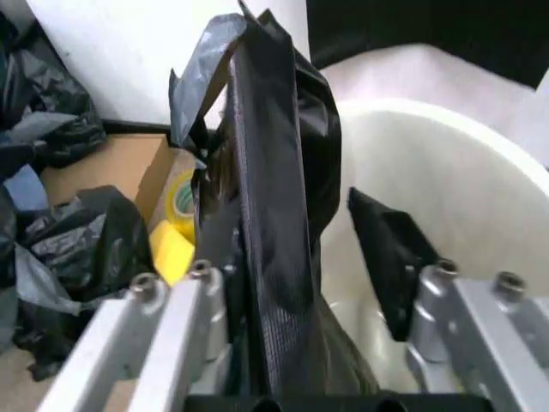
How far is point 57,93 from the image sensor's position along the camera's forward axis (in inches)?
24.47

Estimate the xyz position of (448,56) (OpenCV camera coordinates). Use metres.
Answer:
(0.254, -0.164, 0.393)

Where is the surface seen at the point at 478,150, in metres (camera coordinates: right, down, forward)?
(0.173, -0.036, 0.230)

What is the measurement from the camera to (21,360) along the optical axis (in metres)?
0.48

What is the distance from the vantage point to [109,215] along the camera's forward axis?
1.522 feet

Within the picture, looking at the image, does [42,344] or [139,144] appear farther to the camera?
[139,144]

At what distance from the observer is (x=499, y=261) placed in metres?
0.24

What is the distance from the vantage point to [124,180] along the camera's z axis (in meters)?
0.61

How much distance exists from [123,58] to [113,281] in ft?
1.22

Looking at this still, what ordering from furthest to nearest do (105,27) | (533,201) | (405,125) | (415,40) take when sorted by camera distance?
(105,27) > (415,40) > (405,125) > (533,201)

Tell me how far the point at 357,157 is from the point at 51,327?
49.0 cm

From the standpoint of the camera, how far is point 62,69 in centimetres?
62.9

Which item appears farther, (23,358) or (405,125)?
(23,358)

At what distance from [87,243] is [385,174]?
45.2 centimetres

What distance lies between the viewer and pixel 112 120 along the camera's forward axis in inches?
29.39

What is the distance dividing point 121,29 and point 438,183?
0.61 metres

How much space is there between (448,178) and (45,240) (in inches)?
21.88

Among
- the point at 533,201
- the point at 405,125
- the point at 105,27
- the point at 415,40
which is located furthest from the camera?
the point at 105,27

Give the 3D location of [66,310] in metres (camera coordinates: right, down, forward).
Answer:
(-0.308, 0.115, 0.413)

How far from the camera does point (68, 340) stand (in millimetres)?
446

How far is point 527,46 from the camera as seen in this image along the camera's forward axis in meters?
0.30

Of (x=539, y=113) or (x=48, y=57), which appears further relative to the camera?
(x=48, y=57)

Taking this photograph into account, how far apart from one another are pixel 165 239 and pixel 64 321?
18.6 cm
